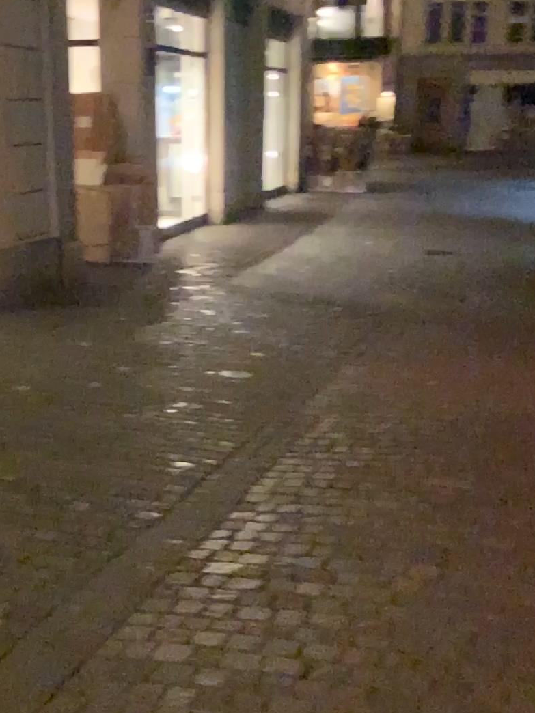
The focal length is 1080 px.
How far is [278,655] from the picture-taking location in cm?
299

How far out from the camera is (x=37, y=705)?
2733 mm

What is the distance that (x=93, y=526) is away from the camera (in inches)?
158

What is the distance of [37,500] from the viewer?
4.27 metres

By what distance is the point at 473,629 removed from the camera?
3.13 metres

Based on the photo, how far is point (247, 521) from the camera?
406 cm

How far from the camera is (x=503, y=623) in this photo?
10.4 ft

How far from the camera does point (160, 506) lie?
4232 millimetres

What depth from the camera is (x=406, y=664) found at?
2.91 metres
